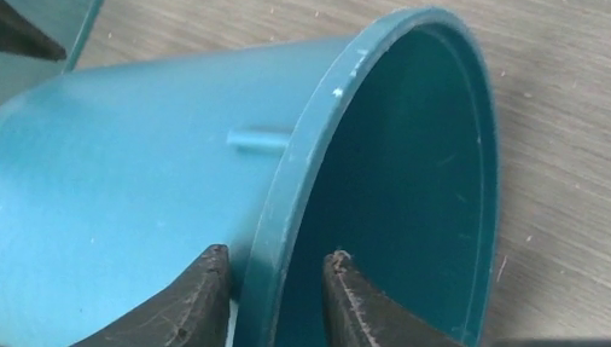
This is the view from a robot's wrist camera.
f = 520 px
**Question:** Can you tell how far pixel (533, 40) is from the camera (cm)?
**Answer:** 34.3 cm.

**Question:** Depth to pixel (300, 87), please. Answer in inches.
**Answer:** 6.2 in.

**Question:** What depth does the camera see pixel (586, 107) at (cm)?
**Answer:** 32.3 cm.

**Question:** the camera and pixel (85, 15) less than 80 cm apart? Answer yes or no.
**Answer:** Yes.

